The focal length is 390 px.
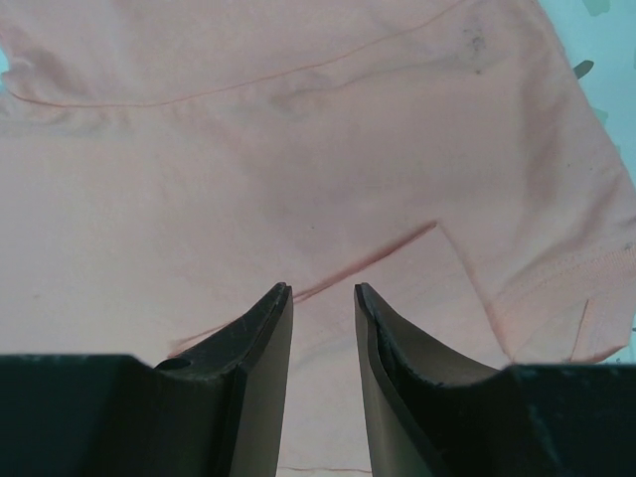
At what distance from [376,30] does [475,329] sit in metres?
0.157

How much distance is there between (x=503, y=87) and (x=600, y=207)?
0.071m

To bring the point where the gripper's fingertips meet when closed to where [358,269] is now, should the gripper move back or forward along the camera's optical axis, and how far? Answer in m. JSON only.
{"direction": "forward", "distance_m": 0.057}

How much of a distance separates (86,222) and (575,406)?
0.237m

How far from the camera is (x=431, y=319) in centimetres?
21.4

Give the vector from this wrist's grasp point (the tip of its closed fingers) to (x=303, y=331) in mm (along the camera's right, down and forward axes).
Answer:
(-12, 32, 77)

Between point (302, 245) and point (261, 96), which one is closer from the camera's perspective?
point (261, 96)

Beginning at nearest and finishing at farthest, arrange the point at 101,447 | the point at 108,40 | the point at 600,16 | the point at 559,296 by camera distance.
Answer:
the point at 101,447, the point at 600,16, the point at 108,40, the point at 559,296

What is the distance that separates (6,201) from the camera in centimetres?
21.2

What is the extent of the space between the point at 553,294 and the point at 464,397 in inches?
7.20

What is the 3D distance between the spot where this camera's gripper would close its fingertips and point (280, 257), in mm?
64

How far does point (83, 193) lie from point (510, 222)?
0.217m

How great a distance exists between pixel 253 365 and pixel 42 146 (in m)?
0.193

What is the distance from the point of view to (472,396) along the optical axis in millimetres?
40

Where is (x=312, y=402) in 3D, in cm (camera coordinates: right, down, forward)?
(-0.9, 10.1, 25.0)

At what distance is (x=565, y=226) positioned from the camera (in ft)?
0.593

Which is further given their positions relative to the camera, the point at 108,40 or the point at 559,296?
the point at 559,296

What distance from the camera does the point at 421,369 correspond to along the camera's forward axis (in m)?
0.069

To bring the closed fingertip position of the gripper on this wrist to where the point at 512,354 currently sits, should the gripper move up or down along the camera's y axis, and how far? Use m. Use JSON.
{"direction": "down", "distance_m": 0.043}

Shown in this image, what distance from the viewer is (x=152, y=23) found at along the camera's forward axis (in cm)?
16.7

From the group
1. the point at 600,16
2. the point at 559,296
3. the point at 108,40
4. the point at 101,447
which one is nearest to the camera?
the point at 101,447

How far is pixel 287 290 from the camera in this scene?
5.37 inches

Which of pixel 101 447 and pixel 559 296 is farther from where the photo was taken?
pixel 559 296

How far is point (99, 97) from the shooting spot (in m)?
0.183

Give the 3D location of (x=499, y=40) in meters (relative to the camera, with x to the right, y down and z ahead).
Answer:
(0.069, -0.082, 0.155)

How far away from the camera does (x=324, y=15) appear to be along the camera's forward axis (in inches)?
6.23

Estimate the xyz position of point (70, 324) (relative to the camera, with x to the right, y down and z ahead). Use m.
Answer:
(-0.162, 0.051, 0.245)
